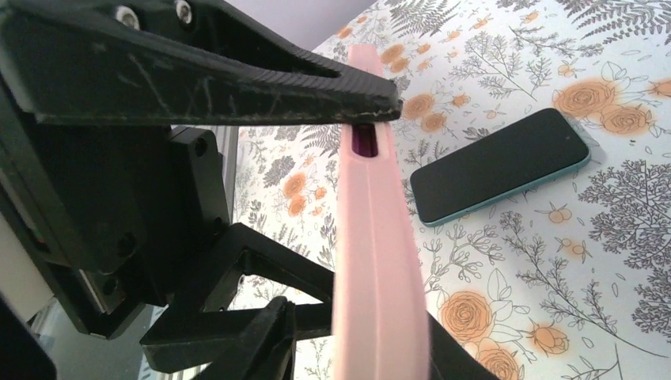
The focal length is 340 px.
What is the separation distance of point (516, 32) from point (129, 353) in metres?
0.658

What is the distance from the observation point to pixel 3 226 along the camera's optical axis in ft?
0.304

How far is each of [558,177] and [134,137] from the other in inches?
11.74

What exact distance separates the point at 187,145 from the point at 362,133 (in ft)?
0.253

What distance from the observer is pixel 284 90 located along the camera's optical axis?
7.2cm

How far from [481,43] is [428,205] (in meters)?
0.236

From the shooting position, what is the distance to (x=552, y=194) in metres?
0.272

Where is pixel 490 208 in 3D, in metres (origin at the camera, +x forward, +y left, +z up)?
(0.296, -0.134, -0.014)

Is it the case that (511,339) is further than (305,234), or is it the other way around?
(305,234)

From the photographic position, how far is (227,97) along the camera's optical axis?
0.070m

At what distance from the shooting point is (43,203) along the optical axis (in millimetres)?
82

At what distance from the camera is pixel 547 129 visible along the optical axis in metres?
0.293

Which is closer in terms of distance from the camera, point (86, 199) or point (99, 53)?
point (99, 53)

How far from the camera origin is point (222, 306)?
0.140 meters

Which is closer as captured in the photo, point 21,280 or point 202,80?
point 202,80

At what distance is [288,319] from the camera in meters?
0.085

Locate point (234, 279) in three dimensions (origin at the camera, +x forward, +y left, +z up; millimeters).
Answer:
(148, 45, -38)

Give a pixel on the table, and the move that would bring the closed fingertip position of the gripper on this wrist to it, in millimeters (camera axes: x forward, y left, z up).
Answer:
[555,237], offset (158, -162, 0)
